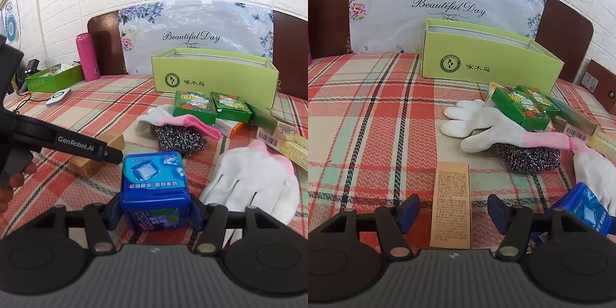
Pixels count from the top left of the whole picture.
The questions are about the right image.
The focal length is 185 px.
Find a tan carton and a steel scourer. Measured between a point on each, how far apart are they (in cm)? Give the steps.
Tan carton: pixel (452, 203), depth ≈ 13.7 cm
Steel scourer: pixel (529, 156), depth ≈ 18.3 cm
Gap across the image ≈ 8.7 cm
Depth gap = 18.3 − 13.7 = 4.6 cm
Straight-line distance = √(gap across the image² + depth gap²) = √(8.7² + 4.6²) = 9.8 cm
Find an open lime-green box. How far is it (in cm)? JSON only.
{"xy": [489, 56], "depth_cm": 28.8}
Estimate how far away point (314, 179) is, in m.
0.151
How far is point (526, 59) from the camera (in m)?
0.292
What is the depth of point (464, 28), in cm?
36.9
